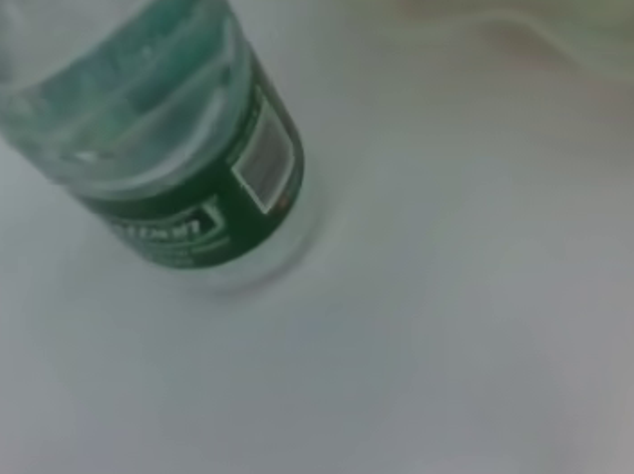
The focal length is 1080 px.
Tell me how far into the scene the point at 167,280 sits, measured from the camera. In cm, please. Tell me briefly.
The point at 167,280 sits about 32.8 cm away.
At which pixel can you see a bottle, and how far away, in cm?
117,96, 22.0 cm
